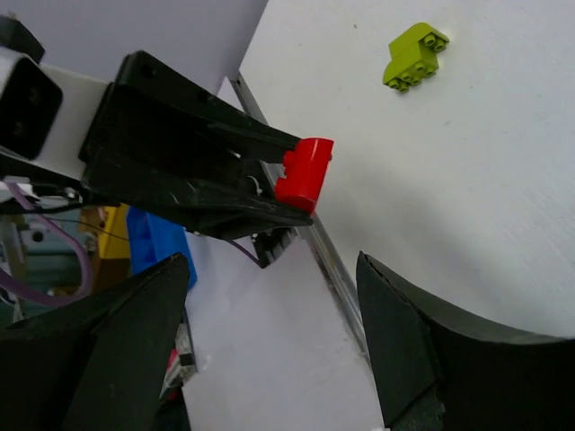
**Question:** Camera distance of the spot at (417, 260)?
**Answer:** 36.8 cm

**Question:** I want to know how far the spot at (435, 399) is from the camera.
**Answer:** 7.2 cm

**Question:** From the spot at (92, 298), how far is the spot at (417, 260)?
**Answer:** 33.4 cm

